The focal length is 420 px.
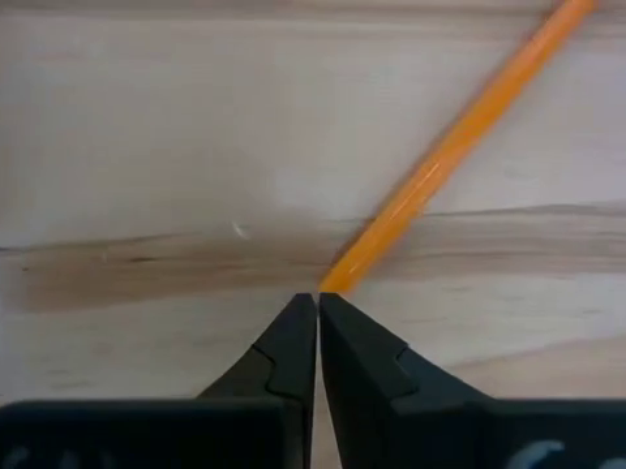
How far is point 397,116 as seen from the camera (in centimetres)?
11.9

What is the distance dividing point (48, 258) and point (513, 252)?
0.441ft

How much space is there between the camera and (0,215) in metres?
0.105

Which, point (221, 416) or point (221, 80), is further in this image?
point (221, 80)

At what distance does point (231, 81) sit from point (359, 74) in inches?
1.35

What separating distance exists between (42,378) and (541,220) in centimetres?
15.4

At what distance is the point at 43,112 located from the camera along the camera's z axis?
0.103 m

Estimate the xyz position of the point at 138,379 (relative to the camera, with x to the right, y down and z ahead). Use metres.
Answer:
(-0.051, 0.043, 0.119)

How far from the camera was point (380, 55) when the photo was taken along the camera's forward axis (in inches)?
4.57

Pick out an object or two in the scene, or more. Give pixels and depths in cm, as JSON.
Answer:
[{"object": "orange pencil", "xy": [451, 137], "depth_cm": 12.2}]

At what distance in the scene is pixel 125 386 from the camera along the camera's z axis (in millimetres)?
119

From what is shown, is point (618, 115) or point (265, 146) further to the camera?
point (618, 115)

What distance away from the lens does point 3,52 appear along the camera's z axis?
10.0cm

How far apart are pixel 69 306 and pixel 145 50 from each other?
0.239 ft

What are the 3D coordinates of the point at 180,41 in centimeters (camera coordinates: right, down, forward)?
(-3.4, -5.0, 10.7)

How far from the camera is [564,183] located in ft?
0.435

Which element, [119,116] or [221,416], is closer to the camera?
[221,416]

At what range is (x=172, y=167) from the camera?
11.0 centimetres
